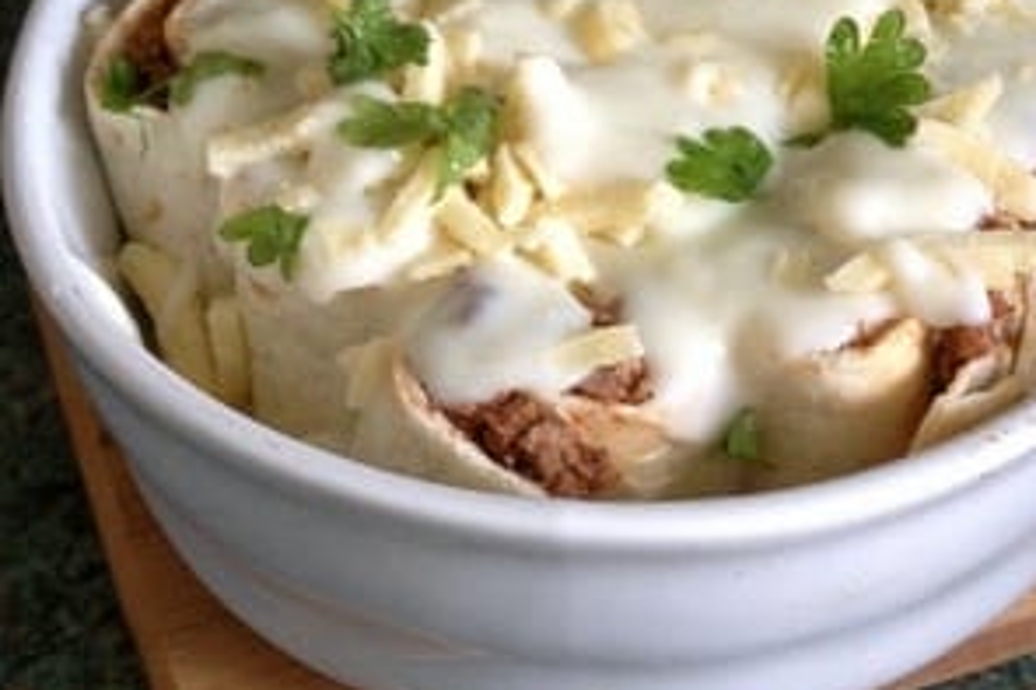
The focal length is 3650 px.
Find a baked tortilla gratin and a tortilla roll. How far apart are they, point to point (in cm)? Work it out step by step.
Baked tortilla gratin: pixel (666, 92), depth ≈ 69.4 cm
Tortilla roll: pixel (512, 436), depth ≈ 64.7 cm
Offset in the image plane ≈ 6.7 cm
Depth offset = 69.4 − 64.7 = 4.7 cm
Distance = √(offset in the image plane² + depth offset²) = √(6.7² + 4.7²) = 8.2 cm
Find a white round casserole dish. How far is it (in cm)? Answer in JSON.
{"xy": [624, 562], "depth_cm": 61.7}
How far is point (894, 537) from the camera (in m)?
0.633
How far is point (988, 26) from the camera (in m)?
0.718
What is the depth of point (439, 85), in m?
0.697
